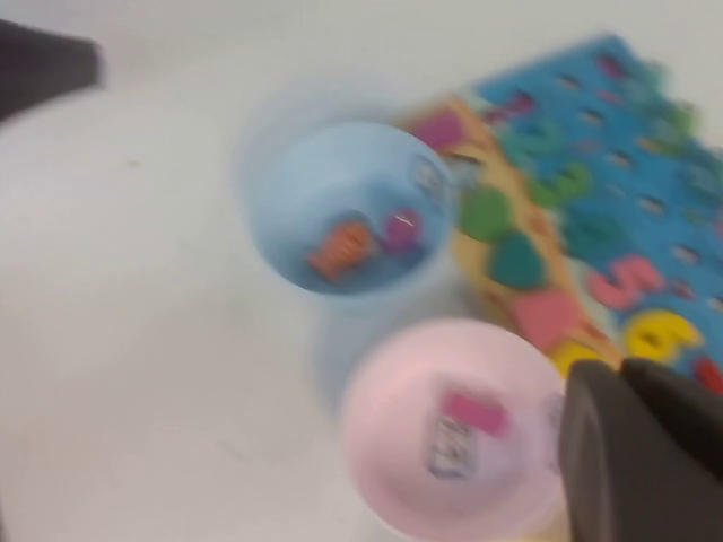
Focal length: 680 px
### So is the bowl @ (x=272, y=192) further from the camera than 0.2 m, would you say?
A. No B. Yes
B

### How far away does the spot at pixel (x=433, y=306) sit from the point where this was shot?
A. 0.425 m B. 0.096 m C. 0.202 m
A

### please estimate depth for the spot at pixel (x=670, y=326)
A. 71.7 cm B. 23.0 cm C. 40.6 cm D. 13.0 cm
C

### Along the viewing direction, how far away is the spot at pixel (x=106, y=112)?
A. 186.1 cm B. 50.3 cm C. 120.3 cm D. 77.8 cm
B

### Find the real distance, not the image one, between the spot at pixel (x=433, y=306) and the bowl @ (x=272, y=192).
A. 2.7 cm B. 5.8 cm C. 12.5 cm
C

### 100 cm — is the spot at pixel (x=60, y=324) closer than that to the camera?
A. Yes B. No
A

